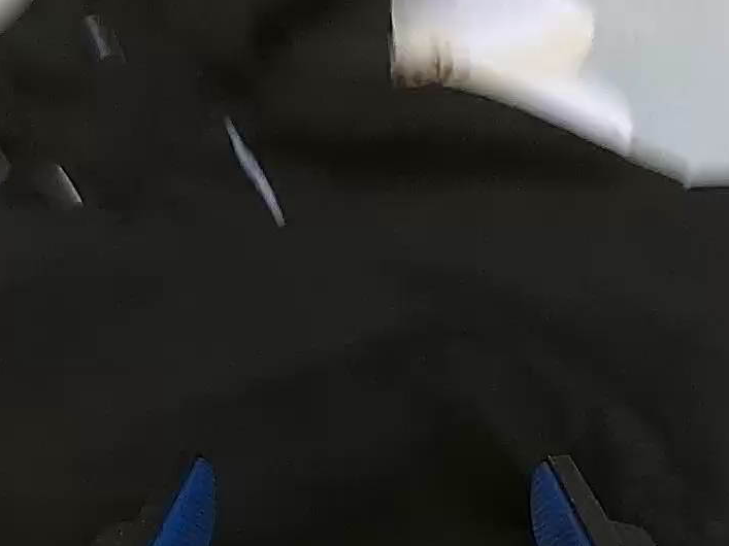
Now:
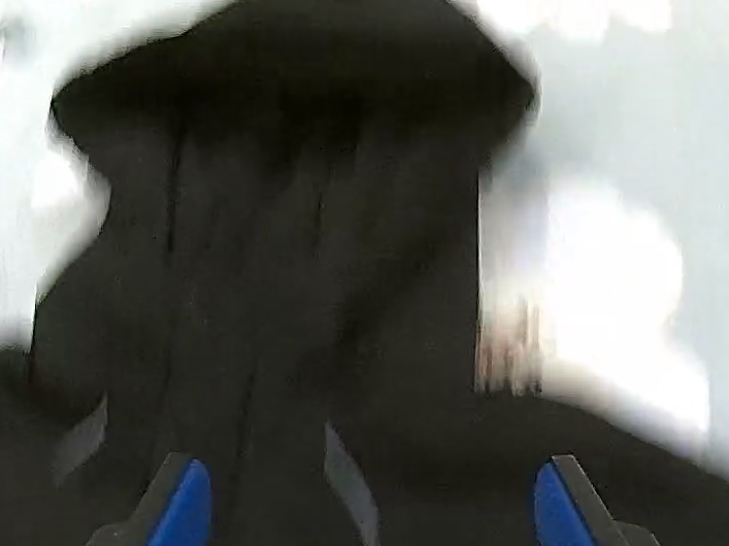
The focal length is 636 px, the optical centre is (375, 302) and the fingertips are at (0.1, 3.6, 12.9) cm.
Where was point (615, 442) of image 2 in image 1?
[538, 132]
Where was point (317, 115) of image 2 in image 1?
out of view
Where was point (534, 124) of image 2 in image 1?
out of view
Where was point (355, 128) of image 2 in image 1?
out of view
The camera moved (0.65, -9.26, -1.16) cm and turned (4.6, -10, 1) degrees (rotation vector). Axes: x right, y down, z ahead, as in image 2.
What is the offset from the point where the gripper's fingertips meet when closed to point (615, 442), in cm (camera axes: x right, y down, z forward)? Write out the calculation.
Same point in image 1: (538, 132)
Lens distortion: noticeable, but triangulation still works here
Corrected for the turn = (538, 132) rotated by (-4.6, 10, -1) degrees = (656, 173)
Disparity in y = 173 - 442 = -269 px
Pixels from centre = 173 - 302 = -129 px
Depth = (focal length · move down - pixels from centre · move ahead) / disparity = (636 · (-9.26) - (-129) · (-1.16)) / (-269) = (-5889.36 - 149.64) / (-269) = -6039 / (-269) = 22.4 cm
Right of the camera ≈ 9.1 cm
Down from the camera ≈ 5.3 cm
From the fingertips = (right, down, depth) - fingertips = (9.1, 5.3, 22.4) - (0.1, 3.6, 12.9) = (9.0, 1.7, 9.5) cm
Between the fingers? no
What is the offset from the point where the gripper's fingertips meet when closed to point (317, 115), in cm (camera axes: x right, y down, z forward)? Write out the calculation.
Same point in image 1: out of view, so can't triangulate
Depth by eye ≈ 28.2 cm
Right of the camera ≈ -2.7 cm
Down from the camera ≈ -8.6 cm
From the fingertips = (right, down, depth) - fingertips = (-2.7, -8.6, 28.2) - (0.1, 3.6, 12.9) = (-2.8, -12.2, 15.3) cm
Between the fingers? no
